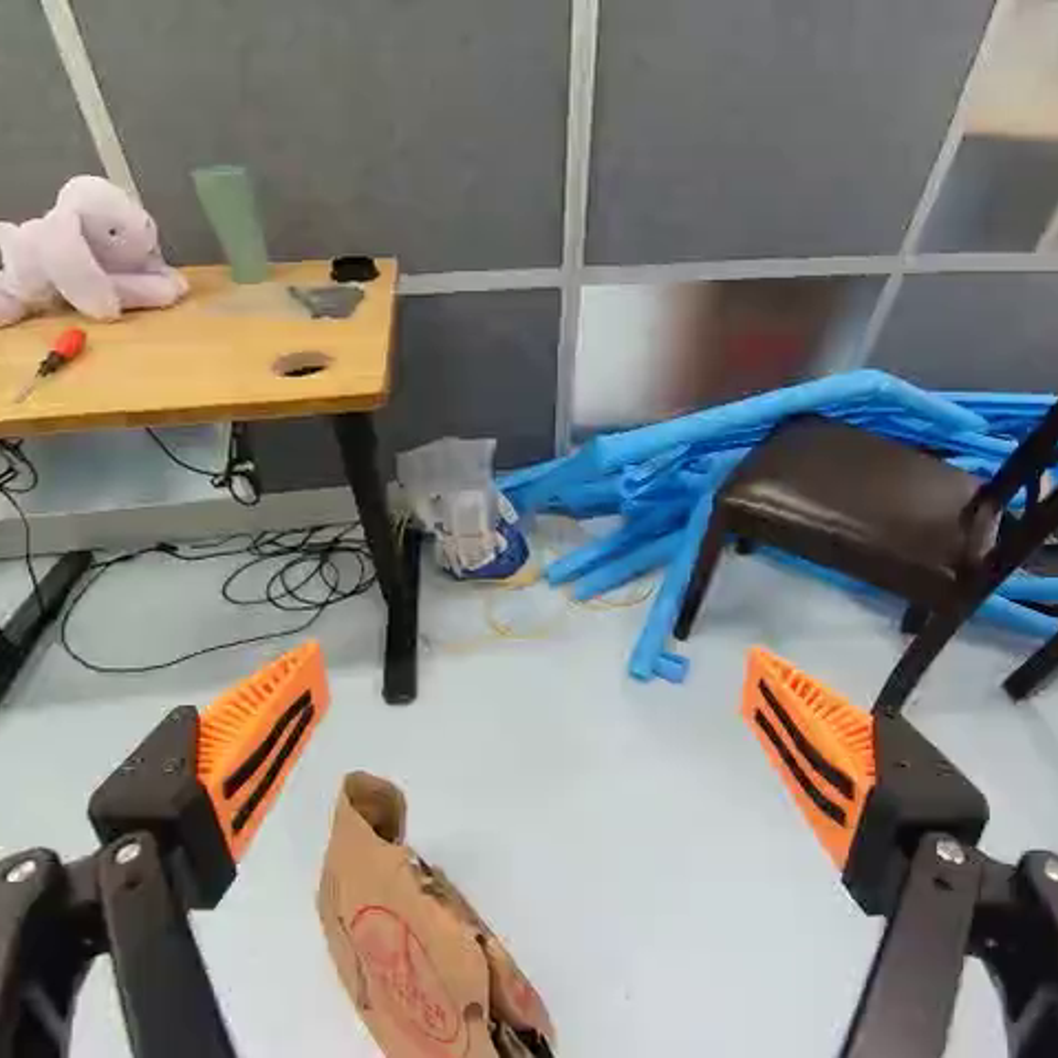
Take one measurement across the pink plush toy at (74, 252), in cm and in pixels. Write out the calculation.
True size ≈ 18.4 cm
Edges: (70, 180), (78, 312)
Apparent size = sqrt((78 - 70)^2 + (312 - 180)^2) = 132 px
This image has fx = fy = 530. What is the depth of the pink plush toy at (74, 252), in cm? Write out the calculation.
Depth = focal length * true size / apparent size = 530 * 18.4 / 132 = 73.9 cm
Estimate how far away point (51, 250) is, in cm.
72.6
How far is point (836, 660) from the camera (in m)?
1.210
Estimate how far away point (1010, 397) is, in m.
1.455
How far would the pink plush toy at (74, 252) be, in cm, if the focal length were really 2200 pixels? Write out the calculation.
Depth = focal length * true size / apparent size = 2200 * 18.4 / 132 = 306.7 cm
